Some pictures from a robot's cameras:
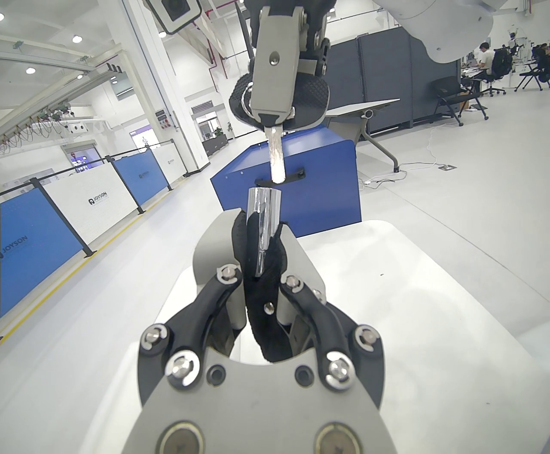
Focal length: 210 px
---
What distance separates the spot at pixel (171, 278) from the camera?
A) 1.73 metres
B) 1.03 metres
A

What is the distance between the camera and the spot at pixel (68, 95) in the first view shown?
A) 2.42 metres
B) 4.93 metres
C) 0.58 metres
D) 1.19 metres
B

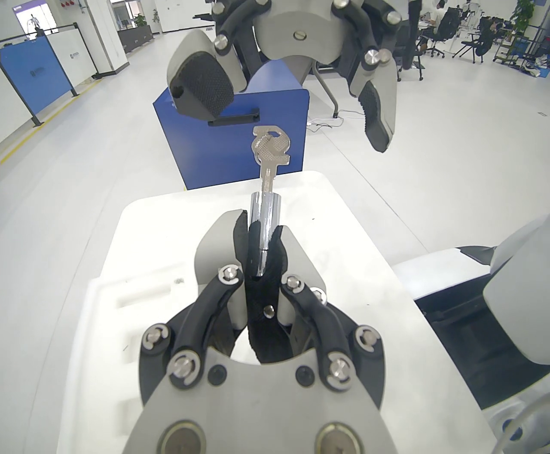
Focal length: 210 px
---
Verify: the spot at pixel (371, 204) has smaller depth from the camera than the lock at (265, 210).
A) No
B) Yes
A

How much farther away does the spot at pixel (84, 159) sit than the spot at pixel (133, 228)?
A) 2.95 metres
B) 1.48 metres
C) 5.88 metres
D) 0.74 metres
B

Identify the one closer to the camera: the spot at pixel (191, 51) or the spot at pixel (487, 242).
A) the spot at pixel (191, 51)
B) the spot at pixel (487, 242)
A

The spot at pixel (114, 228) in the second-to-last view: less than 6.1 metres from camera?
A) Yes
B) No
A

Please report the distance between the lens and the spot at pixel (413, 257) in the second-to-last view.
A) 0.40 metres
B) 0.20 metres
A

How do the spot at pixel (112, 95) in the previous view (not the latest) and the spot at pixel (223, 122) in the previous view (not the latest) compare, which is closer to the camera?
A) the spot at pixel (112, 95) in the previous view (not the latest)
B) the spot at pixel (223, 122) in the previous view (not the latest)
A

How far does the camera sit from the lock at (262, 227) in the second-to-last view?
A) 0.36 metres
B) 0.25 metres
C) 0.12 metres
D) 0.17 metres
C

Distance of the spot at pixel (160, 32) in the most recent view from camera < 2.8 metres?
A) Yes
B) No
B

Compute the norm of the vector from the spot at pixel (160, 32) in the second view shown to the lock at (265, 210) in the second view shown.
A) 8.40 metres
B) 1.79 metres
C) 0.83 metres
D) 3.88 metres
A

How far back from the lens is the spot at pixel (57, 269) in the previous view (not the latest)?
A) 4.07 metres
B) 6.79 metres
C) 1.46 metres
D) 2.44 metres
D

